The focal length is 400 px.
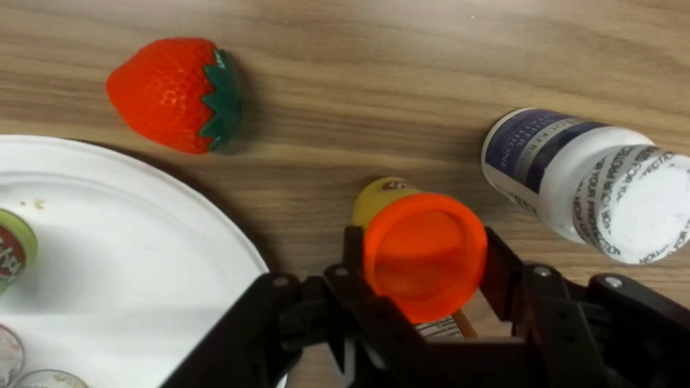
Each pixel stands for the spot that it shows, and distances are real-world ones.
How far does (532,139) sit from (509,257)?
0.06 metres

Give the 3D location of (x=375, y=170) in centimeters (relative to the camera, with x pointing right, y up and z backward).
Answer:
(1.5, 1.3, -20.3)

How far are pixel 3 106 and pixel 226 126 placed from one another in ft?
0.35

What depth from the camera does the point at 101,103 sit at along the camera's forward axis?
177mm

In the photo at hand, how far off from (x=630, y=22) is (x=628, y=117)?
0.05m

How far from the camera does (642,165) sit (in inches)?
4.88

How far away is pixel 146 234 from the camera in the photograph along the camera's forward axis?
0.653 ft

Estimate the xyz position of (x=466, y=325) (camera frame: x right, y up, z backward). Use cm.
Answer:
(6.4, -7.0, -21.3)

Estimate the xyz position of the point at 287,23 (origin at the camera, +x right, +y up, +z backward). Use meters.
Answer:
(-0.026, 0.076, -0.174)

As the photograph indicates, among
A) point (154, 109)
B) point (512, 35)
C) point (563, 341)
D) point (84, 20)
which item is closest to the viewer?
point (563, 341)

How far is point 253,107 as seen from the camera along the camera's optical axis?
18.5 cm

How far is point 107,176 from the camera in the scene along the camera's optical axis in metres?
0.17

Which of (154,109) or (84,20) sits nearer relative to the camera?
(154,109)

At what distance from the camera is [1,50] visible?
0.543ft

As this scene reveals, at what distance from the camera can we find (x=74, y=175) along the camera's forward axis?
0.17 meters

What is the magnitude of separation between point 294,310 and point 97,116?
0.451 ft

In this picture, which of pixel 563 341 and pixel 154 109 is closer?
pixel 563 341

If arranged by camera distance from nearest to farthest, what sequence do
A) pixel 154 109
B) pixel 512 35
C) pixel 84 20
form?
pixel 154 109 → pixel 84 20 → pixel 512 35

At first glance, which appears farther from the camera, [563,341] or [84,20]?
[84,20]

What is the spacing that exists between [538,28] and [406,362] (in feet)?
0.57

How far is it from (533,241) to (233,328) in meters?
0.19

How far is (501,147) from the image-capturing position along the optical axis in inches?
7.28

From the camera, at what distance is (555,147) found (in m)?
0.15
